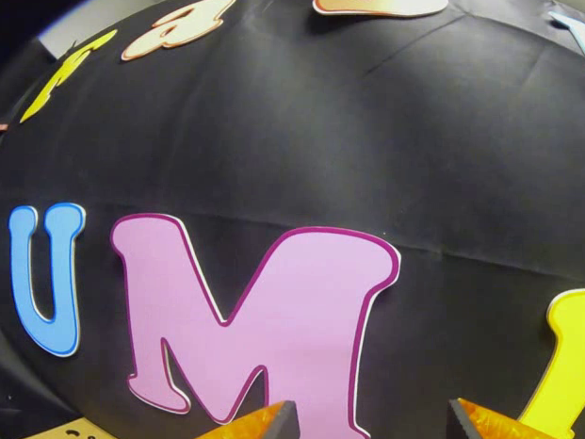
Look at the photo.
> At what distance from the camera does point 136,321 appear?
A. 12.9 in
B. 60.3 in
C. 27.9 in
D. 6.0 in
A. 12.9 in
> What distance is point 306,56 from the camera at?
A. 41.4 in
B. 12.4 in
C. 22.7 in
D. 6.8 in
B. 12.4 in
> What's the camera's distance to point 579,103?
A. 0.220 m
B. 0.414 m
A. 0.220 m
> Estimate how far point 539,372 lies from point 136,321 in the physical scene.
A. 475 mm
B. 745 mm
A. 475 mm
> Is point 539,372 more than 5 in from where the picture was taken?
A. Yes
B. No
A. Yes
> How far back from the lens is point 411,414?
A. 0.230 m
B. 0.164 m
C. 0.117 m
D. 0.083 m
A. 0.230 m
